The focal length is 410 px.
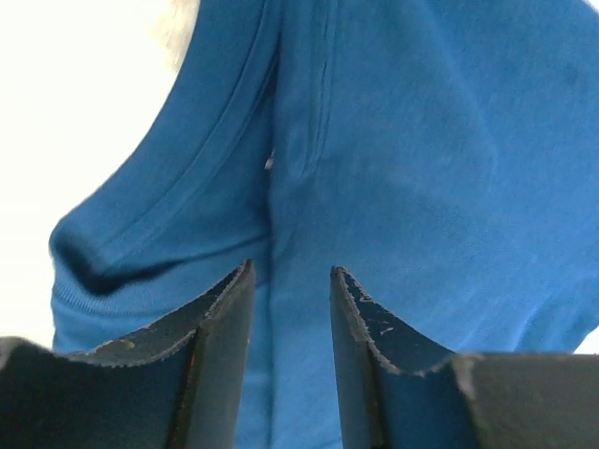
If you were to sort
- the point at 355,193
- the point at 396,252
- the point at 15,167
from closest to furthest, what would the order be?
the point at 15,167, the point at 355,193, the point at 396,252

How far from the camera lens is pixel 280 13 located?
12.9 cm

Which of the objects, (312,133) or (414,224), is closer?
(312,133)

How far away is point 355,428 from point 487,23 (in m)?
0.140

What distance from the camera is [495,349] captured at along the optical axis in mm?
239

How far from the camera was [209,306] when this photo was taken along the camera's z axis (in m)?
0.101

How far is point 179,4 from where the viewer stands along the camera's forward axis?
123mm

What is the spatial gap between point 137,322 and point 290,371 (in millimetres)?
79

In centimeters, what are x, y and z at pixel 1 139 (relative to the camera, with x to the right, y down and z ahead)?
(-9.5, -2.7, 13.1)

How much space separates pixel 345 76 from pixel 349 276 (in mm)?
69

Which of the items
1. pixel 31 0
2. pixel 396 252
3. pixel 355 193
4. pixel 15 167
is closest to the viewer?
pixel 31 0

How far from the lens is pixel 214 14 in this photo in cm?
12.5

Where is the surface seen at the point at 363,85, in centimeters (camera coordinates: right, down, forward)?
(2.3, -4.9, 14.4)

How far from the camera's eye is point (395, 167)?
0.163 m

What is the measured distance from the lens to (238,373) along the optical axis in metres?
0.119

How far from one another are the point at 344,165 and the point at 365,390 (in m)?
0.107

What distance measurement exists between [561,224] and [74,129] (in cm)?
21.7

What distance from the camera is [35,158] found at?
136 mm

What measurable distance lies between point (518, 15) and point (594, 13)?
3.3 centimetres

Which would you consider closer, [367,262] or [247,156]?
[247,156]

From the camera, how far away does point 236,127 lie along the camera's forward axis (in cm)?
14.3

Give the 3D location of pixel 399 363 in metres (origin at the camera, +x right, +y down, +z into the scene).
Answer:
(0.017, 0.023, 0.067)

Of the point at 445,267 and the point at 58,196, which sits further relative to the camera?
the point at 445,267
